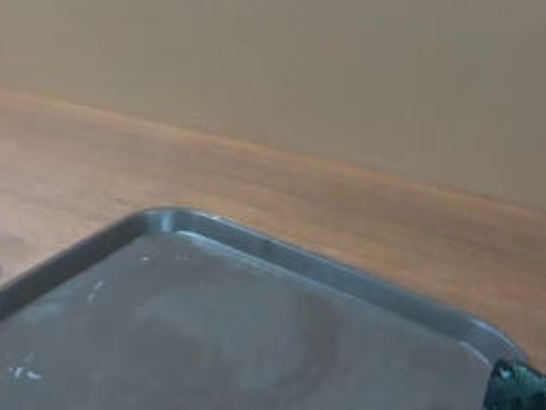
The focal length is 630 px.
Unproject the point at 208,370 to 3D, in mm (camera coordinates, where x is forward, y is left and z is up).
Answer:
(371, 39, -96)

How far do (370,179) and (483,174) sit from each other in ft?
0.344

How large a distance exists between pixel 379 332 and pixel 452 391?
2.28 inches

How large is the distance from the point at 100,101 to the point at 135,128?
89 millimetres

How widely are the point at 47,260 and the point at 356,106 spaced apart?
0.353m

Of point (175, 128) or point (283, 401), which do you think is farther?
point (175, 128)

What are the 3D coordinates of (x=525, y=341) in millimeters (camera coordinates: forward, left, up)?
(434, -160, -87)

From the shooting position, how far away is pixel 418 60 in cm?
60.3

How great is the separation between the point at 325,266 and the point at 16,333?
0.714ft

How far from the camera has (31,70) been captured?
2.586ft

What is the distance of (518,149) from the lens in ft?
1.987

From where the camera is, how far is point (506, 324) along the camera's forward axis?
44.9 cm

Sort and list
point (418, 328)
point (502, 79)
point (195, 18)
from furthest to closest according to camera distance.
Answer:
point (195, 18), point (502, 79), point (418, 328)

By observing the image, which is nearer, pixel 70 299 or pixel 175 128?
pixel 70 299

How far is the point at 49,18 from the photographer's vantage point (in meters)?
0.741

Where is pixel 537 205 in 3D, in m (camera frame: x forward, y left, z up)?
(0.621, -0.243, 0.002)

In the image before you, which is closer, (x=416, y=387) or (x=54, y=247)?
(x=416, y=387)

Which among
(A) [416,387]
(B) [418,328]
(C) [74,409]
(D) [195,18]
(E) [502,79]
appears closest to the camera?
(C) [74,409]

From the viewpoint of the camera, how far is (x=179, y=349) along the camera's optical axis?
1.262 ft

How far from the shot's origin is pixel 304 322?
42.2cm

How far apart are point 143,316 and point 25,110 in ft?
1.416

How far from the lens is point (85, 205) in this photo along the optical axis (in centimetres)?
53.3

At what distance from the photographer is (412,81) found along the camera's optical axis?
61.4 centimetres
